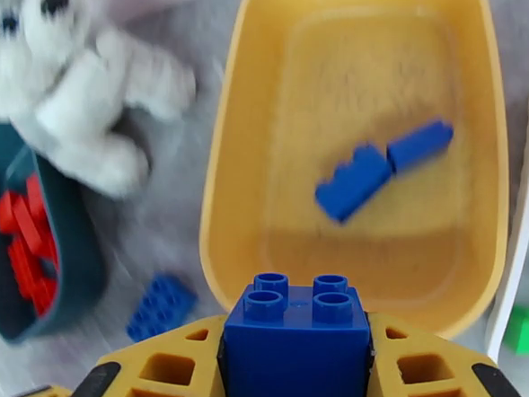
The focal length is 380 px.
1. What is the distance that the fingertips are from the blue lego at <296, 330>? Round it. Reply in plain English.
The blue lego at <296, 330> sits 0.02 meters from the gripper's fingertips.
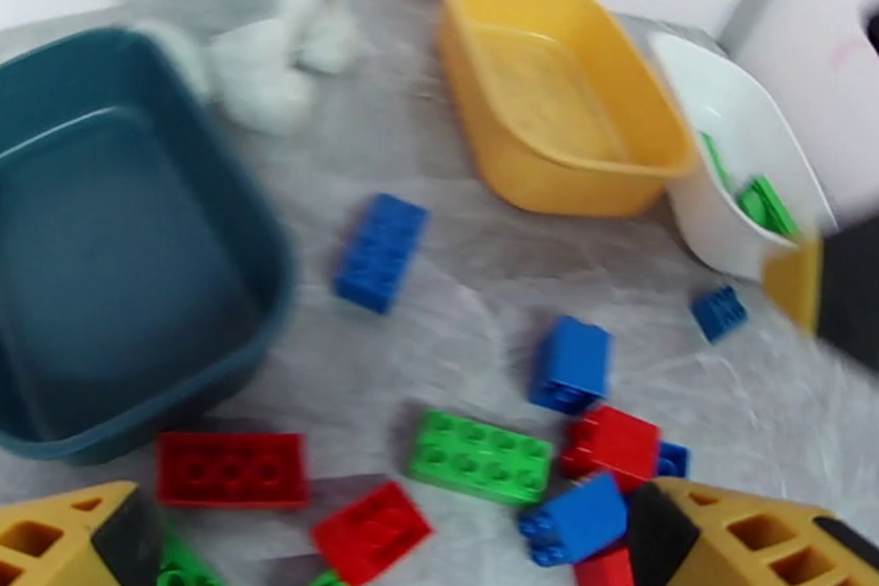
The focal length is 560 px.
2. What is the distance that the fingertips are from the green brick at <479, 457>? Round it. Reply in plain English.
The green brick at <479, 457> sits 0.16 meters from the gripper's fingertips.
